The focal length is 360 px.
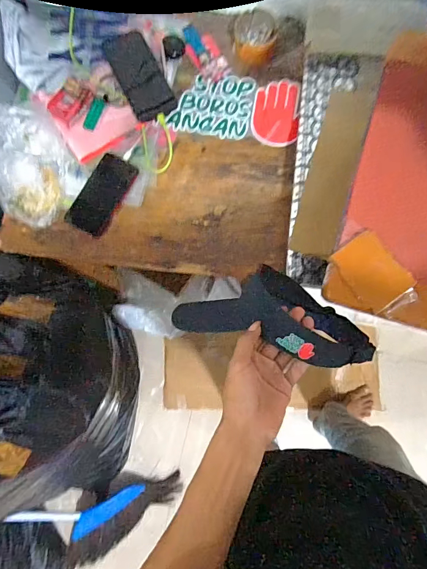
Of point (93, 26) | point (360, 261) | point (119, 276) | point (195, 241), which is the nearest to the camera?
point (360, 261)

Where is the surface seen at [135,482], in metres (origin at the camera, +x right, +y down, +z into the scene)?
(-0.273, 0.692, 1.259)

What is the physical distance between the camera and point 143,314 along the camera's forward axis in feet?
4.116

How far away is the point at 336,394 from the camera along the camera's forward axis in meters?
1.269

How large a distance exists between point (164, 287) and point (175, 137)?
1.753 ft

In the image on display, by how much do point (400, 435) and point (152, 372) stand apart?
0.889 meters

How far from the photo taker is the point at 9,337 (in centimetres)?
63.0

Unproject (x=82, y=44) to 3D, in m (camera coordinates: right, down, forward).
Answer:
(-0.255, -0.469, 0.704)

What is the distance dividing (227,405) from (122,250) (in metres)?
0.382

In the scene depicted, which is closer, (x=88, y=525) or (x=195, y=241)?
(x=195, y=241)

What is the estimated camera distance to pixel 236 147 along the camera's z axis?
679 millimetres

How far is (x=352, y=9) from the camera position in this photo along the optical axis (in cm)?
64.4

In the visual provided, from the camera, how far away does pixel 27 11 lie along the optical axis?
0.676 metres

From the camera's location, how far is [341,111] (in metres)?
0.634

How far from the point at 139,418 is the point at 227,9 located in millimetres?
1250

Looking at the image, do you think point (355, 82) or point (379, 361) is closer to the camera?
point (355, 82)

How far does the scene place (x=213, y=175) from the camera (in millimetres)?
672

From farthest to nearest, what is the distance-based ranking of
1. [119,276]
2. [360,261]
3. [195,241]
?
[119,276]
[195,241]
[360,261]

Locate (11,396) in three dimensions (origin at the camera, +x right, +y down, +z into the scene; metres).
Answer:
(-0.342, 0.189, 0.610)

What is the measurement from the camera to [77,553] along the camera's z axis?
1217 millimetres

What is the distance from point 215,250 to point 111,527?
112.3cm

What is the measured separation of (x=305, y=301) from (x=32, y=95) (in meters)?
0.672

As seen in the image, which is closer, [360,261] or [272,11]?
[360,261]
